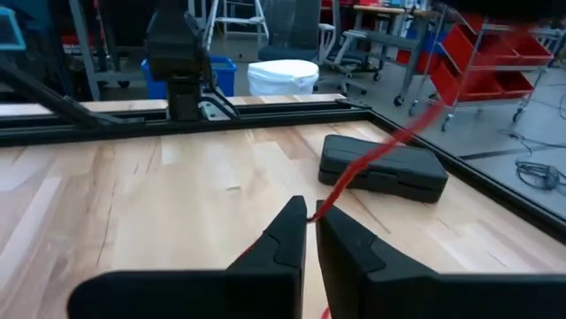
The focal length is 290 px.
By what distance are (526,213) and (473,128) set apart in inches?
117.84

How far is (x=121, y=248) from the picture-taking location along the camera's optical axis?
259 mm

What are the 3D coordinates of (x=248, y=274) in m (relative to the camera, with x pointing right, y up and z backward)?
(-0.004, -0.014, -0.035)

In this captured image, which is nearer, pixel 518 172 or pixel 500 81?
pixel 518 172

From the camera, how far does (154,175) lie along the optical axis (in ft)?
1.193

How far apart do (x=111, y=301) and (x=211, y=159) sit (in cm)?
38.5

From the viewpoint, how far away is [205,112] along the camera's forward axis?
0.490 m

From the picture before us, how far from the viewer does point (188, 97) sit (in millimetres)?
457

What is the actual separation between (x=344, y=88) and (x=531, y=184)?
2.132 metres

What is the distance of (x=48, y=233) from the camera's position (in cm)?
26.8

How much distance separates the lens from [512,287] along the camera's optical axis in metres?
0.036

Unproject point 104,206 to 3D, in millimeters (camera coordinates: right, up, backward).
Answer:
(-194, -49, -307)

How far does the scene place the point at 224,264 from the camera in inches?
9.99

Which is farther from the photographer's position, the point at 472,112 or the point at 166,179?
the point at 472,112

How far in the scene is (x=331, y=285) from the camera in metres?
0.082

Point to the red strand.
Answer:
(355, 173)

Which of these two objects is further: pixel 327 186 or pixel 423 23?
pixel 423 23

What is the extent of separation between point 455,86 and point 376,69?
1422mm
